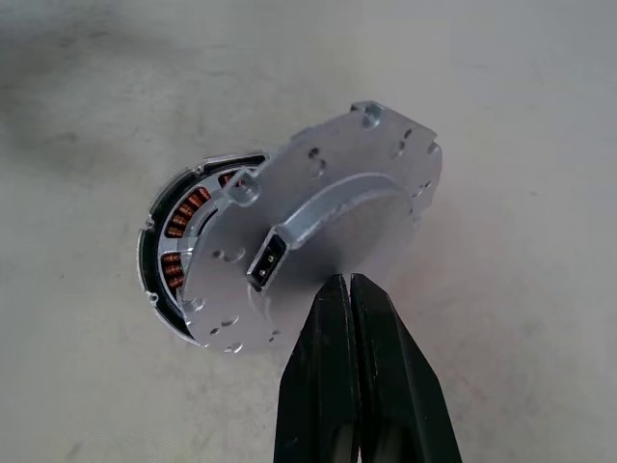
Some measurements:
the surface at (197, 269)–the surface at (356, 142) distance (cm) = 4.6
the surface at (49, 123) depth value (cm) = 21.8
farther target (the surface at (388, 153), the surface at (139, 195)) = surface at (139, 195)
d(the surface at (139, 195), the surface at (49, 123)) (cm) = 7.7
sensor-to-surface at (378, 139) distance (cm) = 9.0
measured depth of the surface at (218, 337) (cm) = 10.1
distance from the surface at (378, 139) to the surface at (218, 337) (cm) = 6.5
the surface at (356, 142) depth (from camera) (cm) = 8.7
